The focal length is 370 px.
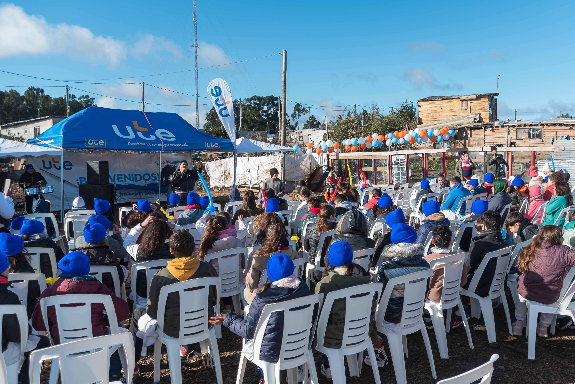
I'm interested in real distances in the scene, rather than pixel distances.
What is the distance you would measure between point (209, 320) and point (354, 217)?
1.87m

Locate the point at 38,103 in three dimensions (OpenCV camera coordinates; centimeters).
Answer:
(-3642, -1287, 5428)

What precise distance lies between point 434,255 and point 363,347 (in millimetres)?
1178

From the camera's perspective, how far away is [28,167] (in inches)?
391

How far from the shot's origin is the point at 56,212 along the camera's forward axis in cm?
1155

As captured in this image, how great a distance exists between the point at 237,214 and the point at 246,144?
775 centimetres

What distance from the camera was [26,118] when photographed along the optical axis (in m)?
52.0

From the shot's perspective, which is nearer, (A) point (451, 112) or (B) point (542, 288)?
(B) point (542, 288)

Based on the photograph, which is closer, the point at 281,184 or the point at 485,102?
the point at 281,184

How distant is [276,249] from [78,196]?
585cm

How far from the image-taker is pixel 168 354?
8.61 ft

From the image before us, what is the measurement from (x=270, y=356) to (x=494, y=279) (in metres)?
2.33

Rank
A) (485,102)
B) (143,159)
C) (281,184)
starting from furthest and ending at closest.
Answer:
1. (485,102)
2. (143,159)
3. (281,184)

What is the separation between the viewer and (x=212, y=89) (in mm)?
9547

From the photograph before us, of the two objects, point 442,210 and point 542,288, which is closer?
point 542,288

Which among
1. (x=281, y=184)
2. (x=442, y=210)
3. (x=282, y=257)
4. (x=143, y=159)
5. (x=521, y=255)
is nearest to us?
(x=282, y=257)

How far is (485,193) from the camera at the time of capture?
24.1 ft

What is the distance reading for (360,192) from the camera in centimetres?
941

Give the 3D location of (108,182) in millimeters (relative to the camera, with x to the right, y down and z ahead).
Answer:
(-4736, -242, 9805)

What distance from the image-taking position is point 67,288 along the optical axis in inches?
97.5

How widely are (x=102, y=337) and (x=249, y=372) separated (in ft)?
5.14

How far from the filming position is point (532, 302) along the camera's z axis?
10.9 ft

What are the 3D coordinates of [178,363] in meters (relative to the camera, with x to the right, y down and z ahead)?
(-0.78, 1.22, 2.65)
